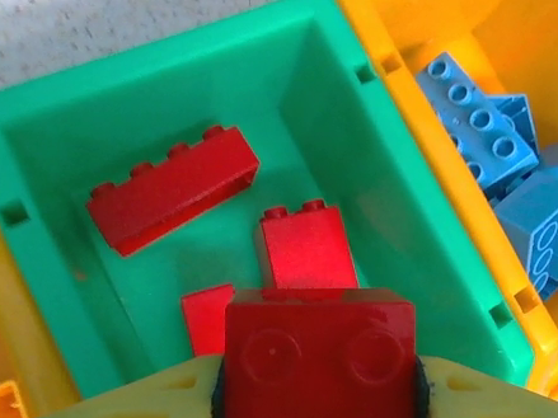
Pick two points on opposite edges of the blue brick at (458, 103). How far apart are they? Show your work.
Actual size ≈ 6.4 cm
Edge pixels: (429, 64), (513, 177)
Apparent size = √((513 − 429)² + (177 − 64)²) = 141 px
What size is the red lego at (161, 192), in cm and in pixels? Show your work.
Actual size ≈ 6.2 cm
Edge pixels: (99, 228), (246, 145)
Apparent size = √((246 − 99)² + (228 − 145)²) = 169 px
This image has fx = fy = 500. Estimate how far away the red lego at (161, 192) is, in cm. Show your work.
Depth = focal length × actual size ÷ apparent size = 500 × 6.2 ÷ 169 = 18.3 cm
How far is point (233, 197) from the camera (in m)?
0.22
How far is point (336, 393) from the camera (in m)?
0.08
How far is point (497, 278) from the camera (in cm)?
15.7
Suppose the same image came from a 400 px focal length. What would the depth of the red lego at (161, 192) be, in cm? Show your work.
Depth = focal length × actual size ÷ apparent size = 400 × 6.2 ÷ 169 = 14.7 cm
